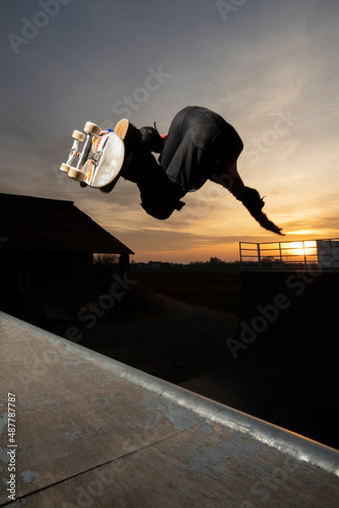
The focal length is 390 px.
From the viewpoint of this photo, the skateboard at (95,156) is 6.3 feet away.
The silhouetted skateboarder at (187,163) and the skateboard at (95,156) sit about 1.5 feet from each other.
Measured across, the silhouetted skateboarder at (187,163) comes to 1.8 feet.
